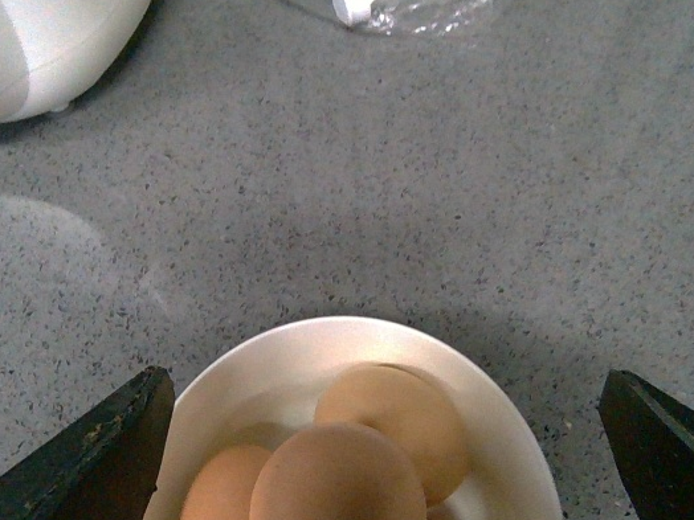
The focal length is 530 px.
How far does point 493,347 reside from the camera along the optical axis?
21.7 cm

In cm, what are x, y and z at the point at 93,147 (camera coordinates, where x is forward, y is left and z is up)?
(29.3, 14.3, 6.4)

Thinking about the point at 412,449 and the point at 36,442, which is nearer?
the point at 412,449

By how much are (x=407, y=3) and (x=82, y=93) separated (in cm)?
20.2

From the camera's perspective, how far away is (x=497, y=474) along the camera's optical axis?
15.9 cm

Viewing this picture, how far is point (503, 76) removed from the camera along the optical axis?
0.313 meters

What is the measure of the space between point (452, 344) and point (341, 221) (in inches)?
3.18

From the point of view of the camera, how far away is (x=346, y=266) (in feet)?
0.792

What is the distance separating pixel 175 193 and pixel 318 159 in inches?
3.02

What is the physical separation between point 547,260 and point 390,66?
0.157 meters

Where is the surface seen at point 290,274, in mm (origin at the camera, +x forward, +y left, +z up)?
(241, 26, -7)

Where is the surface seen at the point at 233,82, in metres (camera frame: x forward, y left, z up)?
(0.320, 0.069, 0.108)

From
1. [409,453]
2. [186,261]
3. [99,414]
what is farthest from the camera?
[186,261]

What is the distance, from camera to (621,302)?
0.742ft

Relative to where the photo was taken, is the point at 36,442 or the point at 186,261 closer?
the point at 36,442

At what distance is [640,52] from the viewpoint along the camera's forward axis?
32.0 cm

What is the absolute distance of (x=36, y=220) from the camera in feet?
0.871

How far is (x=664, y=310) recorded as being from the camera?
223 millimetres

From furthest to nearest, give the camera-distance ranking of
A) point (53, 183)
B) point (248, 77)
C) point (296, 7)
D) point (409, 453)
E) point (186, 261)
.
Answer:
point (296, 7) → point (248, 77) → point (53, 183) → point (186, 261) → point (409, 453)

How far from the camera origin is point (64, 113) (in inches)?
12.24

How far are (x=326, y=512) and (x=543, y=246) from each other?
17.4 centimetres

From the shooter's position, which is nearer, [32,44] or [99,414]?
[99,414]

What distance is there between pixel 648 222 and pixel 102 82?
31.8 centimetres
